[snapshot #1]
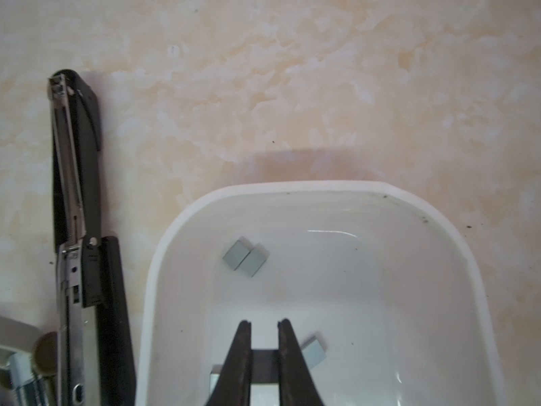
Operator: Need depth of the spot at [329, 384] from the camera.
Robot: 6.2 in
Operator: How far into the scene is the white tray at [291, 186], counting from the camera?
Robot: 4.8 in
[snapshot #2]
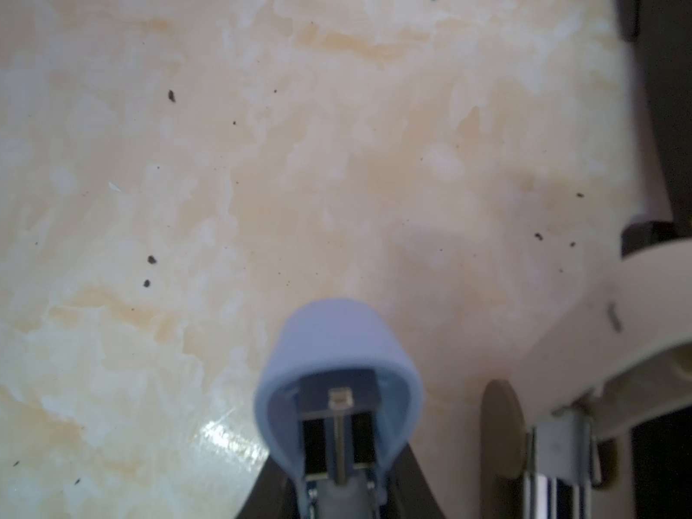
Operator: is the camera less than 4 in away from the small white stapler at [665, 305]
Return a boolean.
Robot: True
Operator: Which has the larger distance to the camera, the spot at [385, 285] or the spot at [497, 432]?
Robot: The spot at [385, 285]
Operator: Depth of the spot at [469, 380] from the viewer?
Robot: 4.2 in
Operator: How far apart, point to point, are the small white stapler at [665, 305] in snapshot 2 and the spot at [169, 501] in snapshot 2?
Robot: 6.0 in
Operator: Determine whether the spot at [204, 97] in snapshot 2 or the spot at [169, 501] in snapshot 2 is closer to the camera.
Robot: The spot at [169, 501] in snapshot 2
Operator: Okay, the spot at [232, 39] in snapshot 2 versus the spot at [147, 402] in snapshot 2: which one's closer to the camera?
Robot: The spot at [147, 402] in snapshot 2
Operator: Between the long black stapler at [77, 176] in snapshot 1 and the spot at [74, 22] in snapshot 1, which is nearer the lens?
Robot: The long black stapler at [77, 176] in snapshot 1
